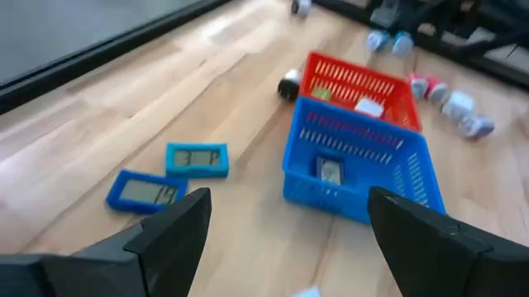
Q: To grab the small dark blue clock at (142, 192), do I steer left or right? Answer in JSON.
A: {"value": "left"}
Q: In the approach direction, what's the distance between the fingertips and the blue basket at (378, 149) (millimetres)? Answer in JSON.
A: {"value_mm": 211}
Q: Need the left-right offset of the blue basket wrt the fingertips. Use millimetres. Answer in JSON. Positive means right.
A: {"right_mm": 126}
